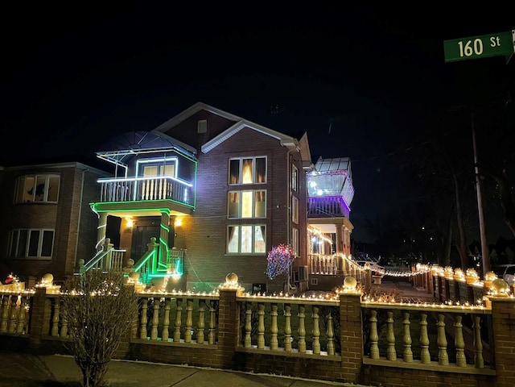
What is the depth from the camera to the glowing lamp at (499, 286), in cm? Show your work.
Edges: (490, 288), (509, 288)
Actual size parallel to the image plane ≈ 27.2 cm
Size in pixels = 509 - 490 = 19 px
Focal length ≈ 370 px
Depth = focal length * actual size / size in pixels = 370 * 27.2 / 19 = 529.7 cm
